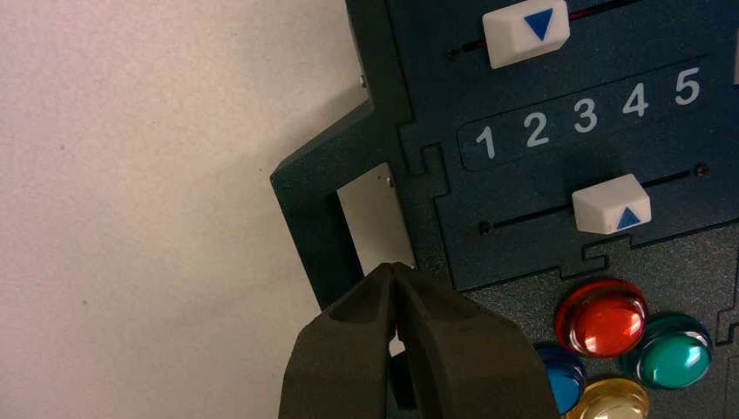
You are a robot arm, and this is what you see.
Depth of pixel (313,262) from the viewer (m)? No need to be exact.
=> 0.12 m
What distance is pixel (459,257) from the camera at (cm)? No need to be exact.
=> 12 cm
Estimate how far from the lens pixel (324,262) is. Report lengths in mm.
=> 122 mm
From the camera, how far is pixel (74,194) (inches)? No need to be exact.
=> 8 in
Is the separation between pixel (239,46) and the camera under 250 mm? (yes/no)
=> Yes
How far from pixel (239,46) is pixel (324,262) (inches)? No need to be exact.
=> 5 in
